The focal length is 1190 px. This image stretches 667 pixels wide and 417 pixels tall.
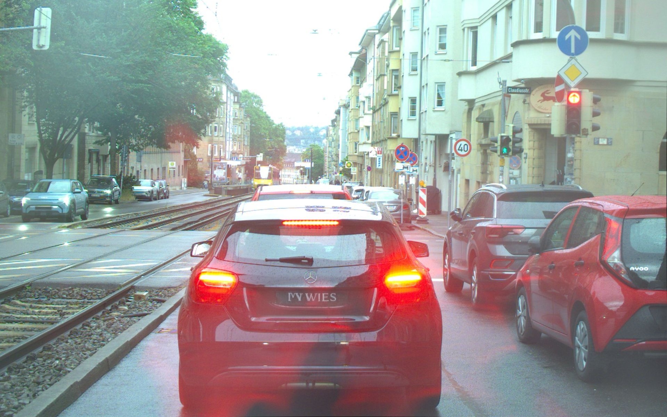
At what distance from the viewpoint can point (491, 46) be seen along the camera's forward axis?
1875 inches

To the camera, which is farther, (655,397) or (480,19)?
(480,19)

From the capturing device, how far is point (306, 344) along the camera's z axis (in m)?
7.52

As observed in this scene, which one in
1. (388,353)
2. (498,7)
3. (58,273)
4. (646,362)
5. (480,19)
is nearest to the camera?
(388,353)

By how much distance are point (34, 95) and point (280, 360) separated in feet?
170

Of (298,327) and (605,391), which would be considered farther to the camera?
(605,391)

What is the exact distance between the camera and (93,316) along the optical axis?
13438 mm

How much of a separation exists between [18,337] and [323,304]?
595 centimetres

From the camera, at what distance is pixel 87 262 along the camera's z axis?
21.4 m

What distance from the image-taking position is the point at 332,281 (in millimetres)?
7554

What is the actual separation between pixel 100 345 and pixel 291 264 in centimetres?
436

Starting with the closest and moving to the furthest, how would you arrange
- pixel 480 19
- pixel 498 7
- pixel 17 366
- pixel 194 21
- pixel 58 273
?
pixel 17 366 < pixel 58 273 < pixel 498 7 < pixel 480 19 < pixel 194 21

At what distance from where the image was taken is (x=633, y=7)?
38889 millimetres

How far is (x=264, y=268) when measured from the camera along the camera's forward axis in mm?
7609

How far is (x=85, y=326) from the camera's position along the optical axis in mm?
13131

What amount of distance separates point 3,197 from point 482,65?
19.6 m

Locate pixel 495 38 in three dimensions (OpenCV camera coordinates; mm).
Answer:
(6372, -6380, 46120)

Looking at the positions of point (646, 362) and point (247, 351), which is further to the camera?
point (646, 362)

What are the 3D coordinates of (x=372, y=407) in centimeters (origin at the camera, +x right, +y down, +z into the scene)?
(27, 135, 796)

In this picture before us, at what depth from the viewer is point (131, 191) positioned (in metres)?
77.5

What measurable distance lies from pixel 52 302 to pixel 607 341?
30.4ft

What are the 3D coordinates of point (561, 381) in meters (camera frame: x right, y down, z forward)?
(1.84, 1.41, 9.51)

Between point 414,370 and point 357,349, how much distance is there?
394 millimetres
